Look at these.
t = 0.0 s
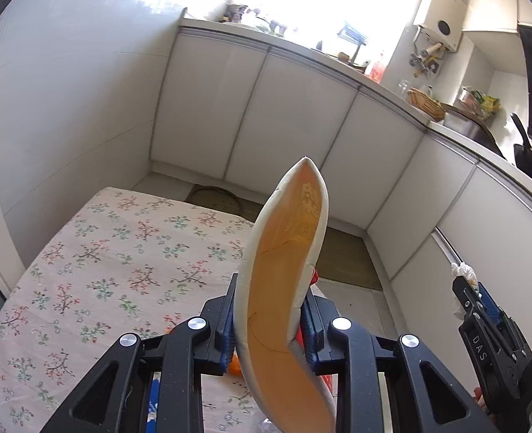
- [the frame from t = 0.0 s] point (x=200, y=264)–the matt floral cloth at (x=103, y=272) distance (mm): 184
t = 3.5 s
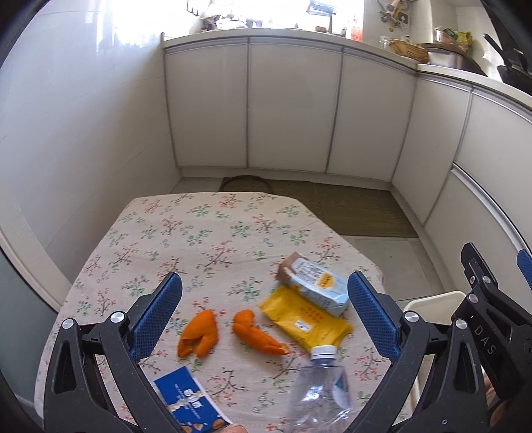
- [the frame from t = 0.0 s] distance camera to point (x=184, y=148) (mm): 990
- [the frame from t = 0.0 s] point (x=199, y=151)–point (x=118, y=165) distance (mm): 385
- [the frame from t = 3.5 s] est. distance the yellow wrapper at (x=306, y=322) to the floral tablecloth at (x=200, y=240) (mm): 243
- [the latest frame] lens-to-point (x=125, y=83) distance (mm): 484
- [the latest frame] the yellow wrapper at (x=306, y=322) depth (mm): 266
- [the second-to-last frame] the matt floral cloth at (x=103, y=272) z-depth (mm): 315
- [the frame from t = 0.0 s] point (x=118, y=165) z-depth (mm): 736
